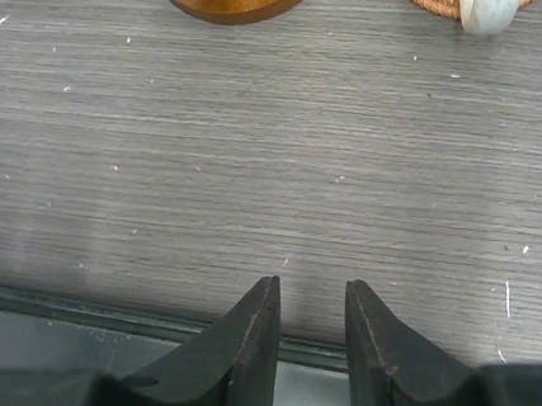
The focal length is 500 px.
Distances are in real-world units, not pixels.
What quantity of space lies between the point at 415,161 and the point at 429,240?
0.039 metres

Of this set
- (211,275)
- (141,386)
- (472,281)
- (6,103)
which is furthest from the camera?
(6,103)

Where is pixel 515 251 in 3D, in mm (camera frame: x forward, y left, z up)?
(221, -114, -23)

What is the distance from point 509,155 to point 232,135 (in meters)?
0.136

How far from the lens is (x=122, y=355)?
0.249 meters

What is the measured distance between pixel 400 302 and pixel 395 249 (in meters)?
0.025

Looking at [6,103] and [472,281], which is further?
[6,103]

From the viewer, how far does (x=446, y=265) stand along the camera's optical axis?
22.7cm

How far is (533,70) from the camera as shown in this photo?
0.234 m

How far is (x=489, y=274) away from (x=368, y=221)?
0.061 metres

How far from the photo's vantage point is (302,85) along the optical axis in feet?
0.840

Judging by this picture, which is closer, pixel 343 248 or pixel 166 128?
pixel 343 248

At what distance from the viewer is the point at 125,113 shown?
10.75 inches

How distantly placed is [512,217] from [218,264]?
0.468 ft

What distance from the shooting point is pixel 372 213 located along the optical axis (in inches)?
9.37

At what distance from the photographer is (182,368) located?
3.20 inches

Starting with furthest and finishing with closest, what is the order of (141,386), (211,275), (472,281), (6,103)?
(6,103)
(211,275)
(472,281)
(141,386)

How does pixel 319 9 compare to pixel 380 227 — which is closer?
pixel 380 227

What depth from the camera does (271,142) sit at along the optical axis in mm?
254

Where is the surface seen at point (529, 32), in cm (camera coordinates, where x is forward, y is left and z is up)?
(23.7, -12.7, 8.4)

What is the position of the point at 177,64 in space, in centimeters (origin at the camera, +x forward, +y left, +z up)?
(27.2, 4.9, 7.3)

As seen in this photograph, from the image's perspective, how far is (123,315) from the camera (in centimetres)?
23.2

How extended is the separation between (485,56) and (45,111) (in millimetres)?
232
